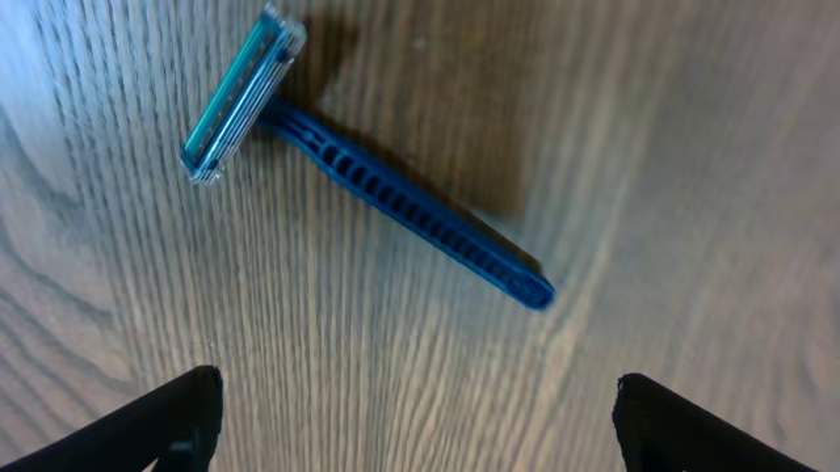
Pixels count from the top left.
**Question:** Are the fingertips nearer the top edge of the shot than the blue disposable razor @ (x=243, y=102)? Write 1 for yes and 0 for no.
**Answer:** 0

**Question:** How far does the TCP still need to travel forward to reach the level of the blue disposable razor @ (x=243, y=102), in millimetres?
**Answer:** 26

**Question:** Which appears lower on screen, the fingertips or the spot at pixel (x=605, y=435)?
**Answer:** the spot at pixel (x=605, y=435)

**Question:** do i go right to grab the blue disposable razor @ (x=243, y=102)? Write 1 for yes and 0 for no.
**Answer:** 0

